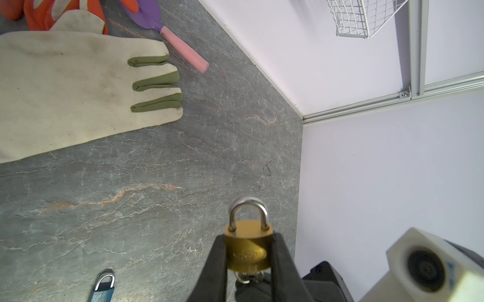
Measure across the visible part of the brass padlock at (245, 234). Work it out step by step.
True size ≈ 2.4 cm
Edge pixels: (224, 233), (272, 237)
Size in pixels = √((272 − 224)² + (237 − 233)²) = 48 px
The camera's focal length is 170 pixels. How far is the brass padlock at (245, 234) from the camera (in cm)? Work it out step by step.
Depth = focal length × true size / size in pixels = 170 × 2.4 / 48 = 8.5 cm
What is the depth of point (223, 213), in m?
0.40
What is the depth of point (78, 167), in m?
0.23
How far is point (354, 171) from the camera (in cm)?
63.8
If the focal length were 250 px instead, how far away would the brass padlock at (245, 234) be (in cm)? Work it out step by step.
Depth = focal length × true size / size in pixels = 250 × 2.4 / 48 = 12.5 cm
